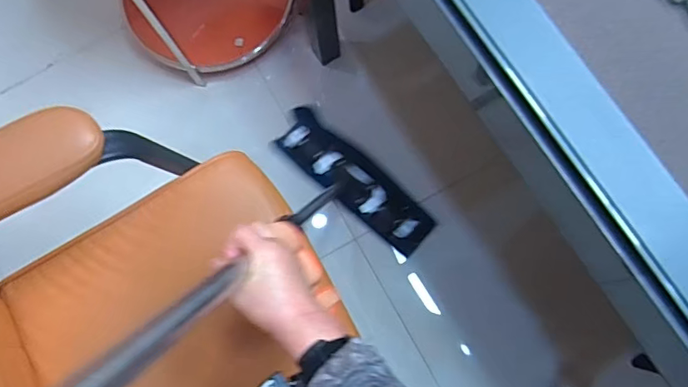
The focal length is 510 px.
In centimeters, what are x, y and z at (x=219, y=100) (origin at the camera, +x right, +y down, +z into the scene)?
(-33.0, -24.6, 140.2)

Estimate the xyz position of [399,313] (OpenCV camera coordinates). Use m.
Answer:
(0.138, 0.295, 1.236)

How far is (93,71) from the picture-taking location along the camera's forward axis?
4.814ft

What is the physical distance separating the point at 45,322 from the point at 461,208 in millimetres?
908

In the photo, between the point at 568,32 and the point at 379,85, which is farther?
the point at 379,85

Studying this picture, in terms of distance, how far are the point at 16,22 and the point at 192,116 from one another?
587mm

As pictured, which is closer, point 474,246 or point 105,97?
point 474,246

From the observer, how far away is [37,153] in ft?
1.964

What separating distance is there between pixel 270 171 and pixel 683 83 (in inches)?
38.68

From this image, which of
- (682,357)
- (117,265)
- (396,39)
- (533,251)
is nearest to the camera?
(682,357)

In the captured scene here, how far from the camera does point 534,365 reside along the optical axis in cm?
123.0

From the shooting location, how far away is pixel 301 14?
138.1cm

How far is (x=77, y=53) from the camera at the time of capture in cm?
147.6

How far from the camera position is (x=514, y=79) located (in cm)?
50.6

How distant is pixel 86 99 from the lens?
144.8 centimetres

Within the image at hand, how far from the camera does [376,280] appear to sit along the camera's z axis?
1252 millimetres

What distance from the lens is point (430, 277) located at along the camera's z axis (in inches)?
52.61

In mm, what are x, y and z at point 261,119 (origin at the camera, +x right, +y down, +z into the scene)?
(-211, -190, 1363)

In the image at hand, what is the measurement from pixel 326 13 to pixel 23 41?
912mm

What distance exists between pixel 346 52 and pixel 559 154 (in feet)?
3.298

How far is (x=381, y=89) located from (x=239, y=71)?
1.263 ft

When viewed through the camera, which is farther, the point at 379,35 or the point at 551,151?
the point at 379,35

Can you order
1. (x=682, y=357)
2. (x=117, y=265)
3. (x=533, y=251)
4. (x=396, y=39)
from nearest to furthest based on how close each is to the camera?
(x=682, y=357) → (x=117, y=265) → (x=533, y=251) → (x=396, y=39)
